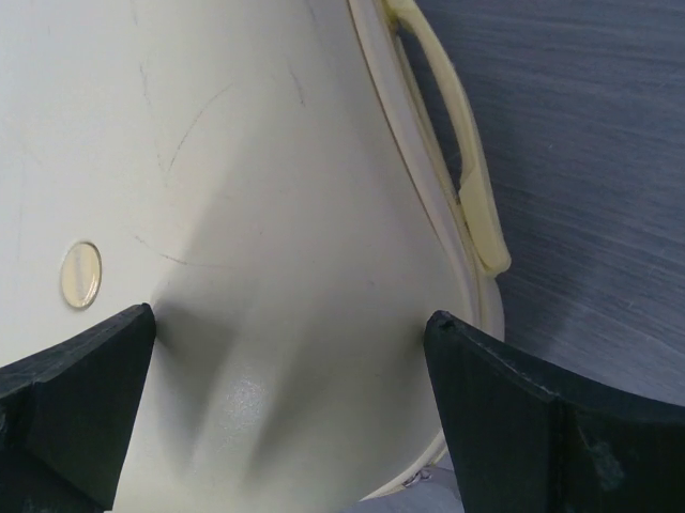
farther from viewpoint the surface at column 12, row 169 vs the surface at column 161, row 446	the surface at column 12, row 169
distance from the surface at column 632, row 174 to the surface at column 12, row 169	0.344 meters
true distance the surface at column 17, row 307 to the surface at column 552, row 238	0.305 meters
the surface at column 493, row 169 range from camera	0.331 meters
